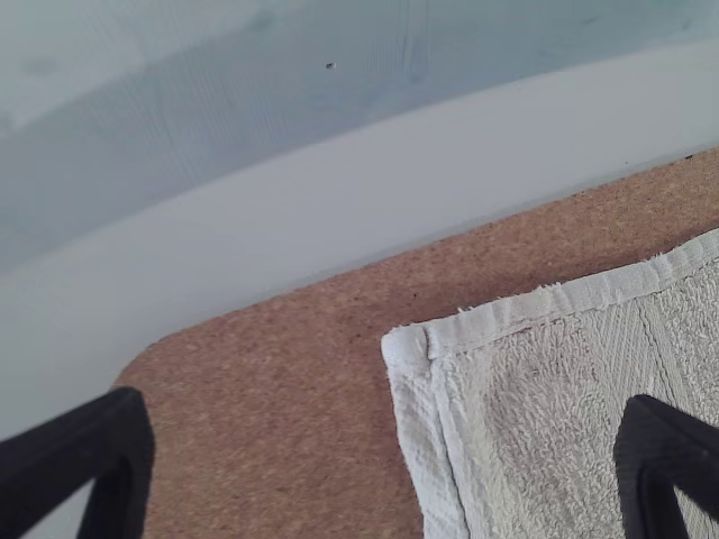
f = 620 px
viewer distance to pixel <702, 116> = 20.4 cm.
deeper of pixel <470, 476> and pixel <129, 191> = Pixel <129, 191>.
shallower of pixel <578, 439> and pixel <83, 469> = Pixel <83, 469>.
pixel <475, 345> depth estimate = 16.7 cm.
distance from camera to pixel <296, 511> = 15.7 cm.
